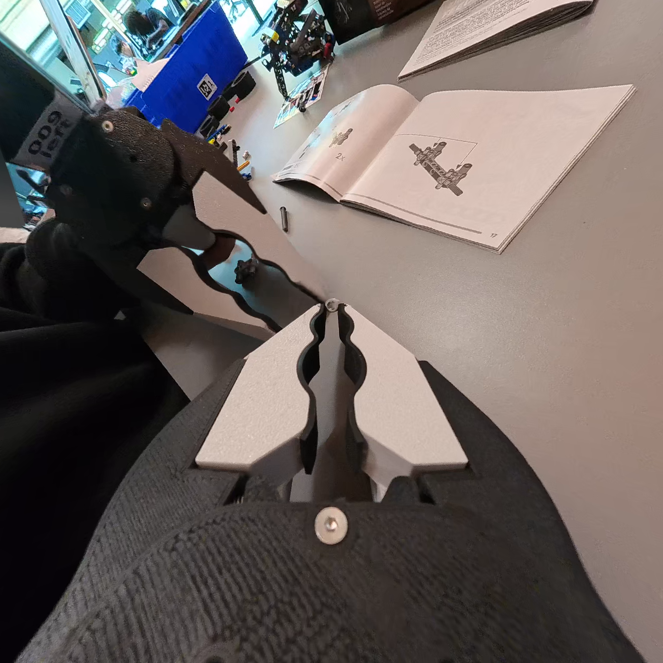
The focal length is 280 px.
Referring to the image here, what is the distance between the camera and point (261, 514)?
51 mm

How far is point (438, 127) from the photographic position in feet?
0.634

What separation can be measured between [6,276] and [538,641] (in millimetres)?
412

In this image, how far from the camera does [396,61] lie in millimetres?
278

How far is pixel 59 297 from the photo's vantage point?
0.859ft

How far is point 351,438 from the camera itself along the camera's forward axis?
140mm

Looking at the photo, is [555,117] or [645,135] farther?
[555,117]

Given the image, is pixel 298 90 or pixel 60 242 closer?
pixel 60 242

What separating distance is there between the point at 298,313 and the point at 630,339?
0.541ft

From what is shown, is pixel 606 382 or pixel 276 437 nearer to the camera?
pixel 276 437

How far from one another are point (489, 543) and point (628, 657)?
0.066ft

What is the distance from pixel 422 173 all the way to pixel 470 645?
0.700 ft

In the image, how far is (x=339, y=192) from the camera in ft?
0.745

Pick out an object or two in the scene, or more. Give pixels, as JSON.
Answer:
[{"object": "small white peg", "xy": [331, 305]}]

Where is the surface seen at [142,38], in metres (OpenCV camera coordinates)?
(-2.189, -3.402, 3.226)

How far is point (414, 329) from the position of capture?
0.146m

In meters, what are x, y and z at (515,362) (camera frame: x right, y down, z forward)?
(0.076, 0.013, 0.115)

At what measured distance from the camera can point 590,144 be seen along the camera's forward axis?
0.450ft
